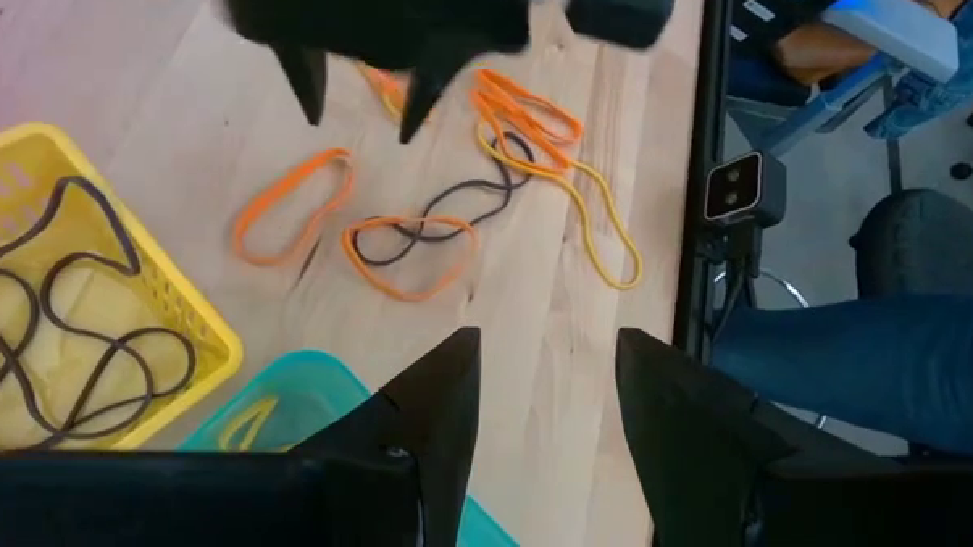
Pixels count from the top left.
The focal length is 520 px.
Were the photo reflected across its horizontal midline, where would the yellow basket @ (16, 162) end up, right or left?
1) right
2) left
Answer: 2
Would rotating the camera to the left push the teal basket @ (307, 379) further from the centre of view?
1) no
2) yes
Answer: 1
